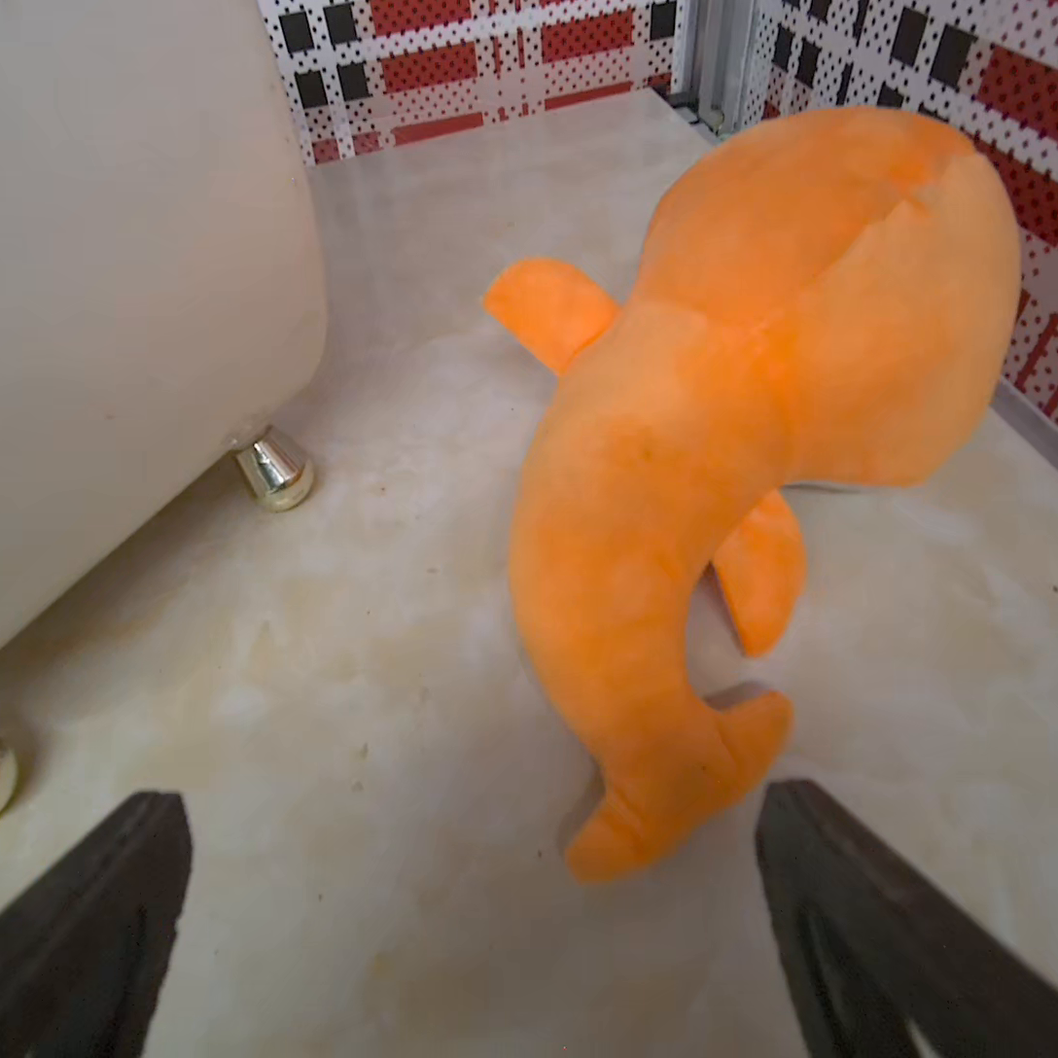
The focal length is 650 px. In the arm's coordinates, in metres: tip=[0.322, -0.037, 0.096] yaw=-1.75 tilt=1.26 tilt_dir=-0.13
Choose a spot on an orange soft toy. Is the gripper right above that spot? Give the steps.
Orange soft toy: pixel (798, 355)
Where the gripper would land: (516, 966)
Gap right in the image ≈ 0.087 m
Gap up in the image ≈ 0.112 m
Image right, in the arm's axes = (cos(yaw), sin(yaw)) = (cos(-1.75), sin(-1.75)) = (-0.178, -0.984)
Image up, in the arm's axes = (-sin(yaw), cos(yaw)) = (0.984, -0.178)
Move = gap right × image right + gap up × image up = 0.087 × (-0.178, -0.984) + 0.112 × (0.984, -0.178) = (0.095, -0.106) m
New position = tip + move = (0.322, -0.037) + (0.095, -0.106) = (0.417, -0.143) m
Distance to move = √(0.095² + (-0.106)²) = 0.142 m
Lined up (within 0.02 m)? 0.142 ≥ 0.02, so no
